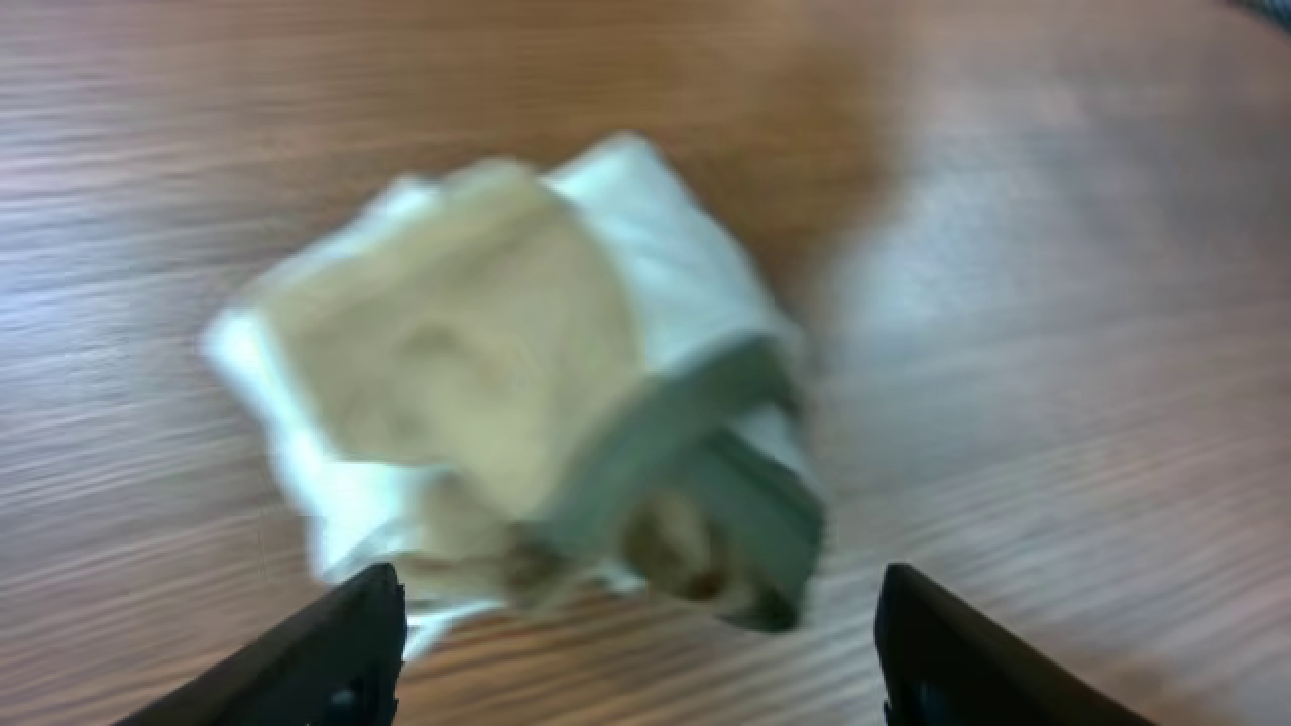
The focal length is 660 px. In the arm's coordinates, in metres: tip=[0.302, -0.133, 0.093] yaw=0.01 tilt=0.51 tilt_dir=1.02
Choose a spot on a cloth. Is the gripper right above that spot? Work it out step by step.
Cloth: at (509, 361)
Spot straight below the gripper: (542, 464)
Error right in the picture ~ -0.016 m
Error up in the picture ~ 0.033 m
Picture right, in the arm's axes = (cos(yaw), sin(yaw)) = (cos(0.01), sin(0.01)) = (1.000, 0.010)
Picture up, in the arm's axes = (-sin(yaw), cos(yaw)) = (-0.010, 1.000)
Move = error right * picture right + error up * picture up = -0.016 * (1.000, 0.010) + 0.033 * (-0.010, 1.000) = (-0.016, 0.033) m
New position = tip + move = (0.302, -0.133) + (-0.016, 0.033) = (0.286, -0.100) m
Length of the move = sqrt((-0.016)**2 + 0.033**2) = 0.037 m
Lined up (within 0.02 m)? 0.037 >= 0.02, so no
